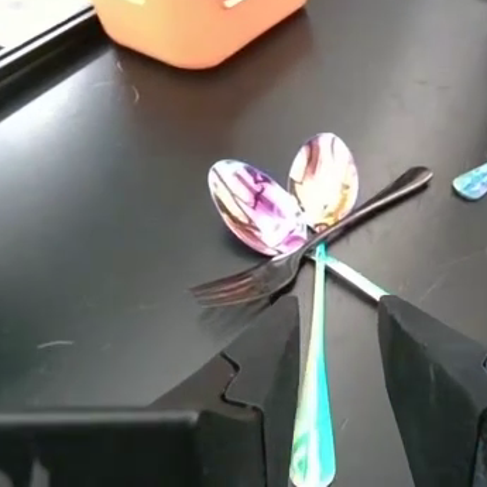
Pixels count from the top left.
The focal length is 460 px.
How far is the fingertip position from the teal handle at (312, 360)?
[1] 4.0 cm
[2] 6.8 cm
[3] 11.7 cm
[3] 11.7 cm
